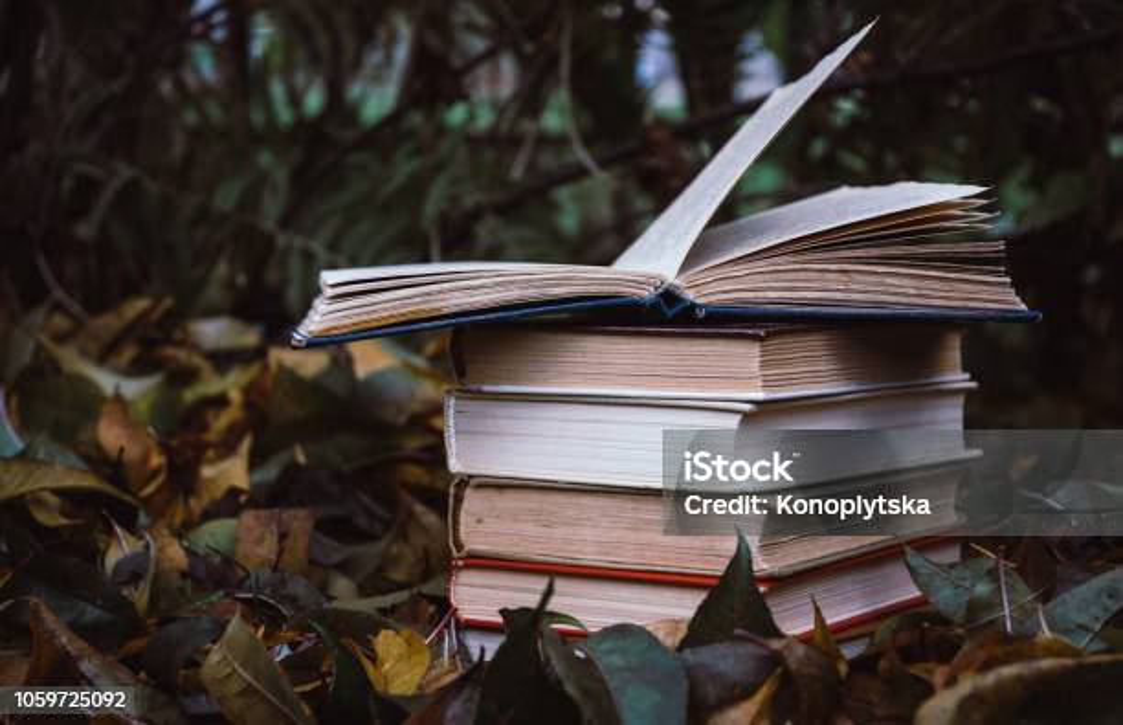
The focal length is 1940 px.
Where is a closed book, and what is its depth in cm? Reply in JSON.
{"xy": [643, 430], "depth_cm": 70.7}
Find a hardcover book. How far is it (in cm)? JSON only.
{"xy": [722, 263], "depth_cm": 71.3}
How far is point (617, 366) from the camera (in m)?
0.714
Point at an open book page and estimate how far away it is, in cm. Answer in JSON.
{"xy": [815, 219], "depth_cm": 76.3}
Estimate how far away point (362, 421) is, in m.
1.003
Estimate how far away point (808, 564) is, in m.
0.700
